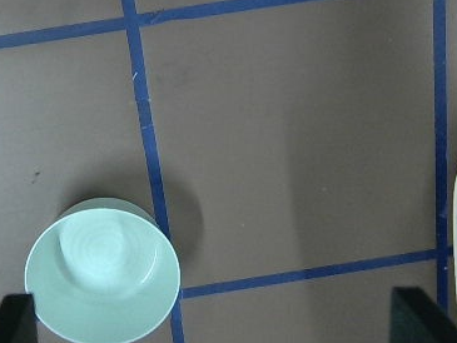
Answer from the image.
(1) Please tell me the depth of the mint-green bowl as seen from the camera. Roughly is fine.
Solution: Roughly 49 centimetres
(2) Grasp planning: width of the mint-green bowl? Roughly is fine.
Solution: Roughly 12 centimetres
